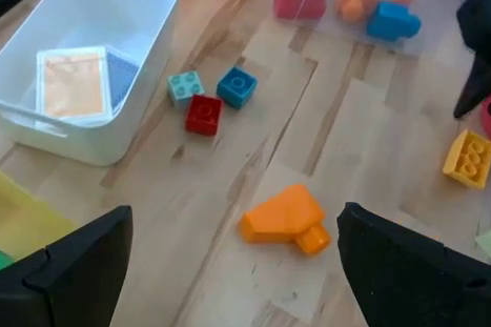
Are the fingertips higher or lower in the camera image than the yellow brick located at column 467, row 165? Lower
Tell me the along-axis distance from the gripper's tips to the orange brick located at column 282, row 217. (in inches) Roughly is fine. Approximately 6 in
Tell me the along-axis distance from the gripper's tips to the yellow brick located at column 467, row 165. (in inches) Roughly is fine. Approximately 9 in
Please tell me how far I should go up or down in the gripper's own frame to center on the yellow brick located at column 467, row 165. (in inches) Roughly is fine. Down: 3 in
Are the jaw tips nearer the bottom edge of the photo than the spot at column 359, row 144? Yes
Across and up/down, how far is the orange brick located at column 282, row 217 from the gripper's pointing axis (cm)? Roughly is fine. Right: 6 cm and down: 9 cm
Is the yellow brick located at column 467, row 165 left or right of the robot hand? Right
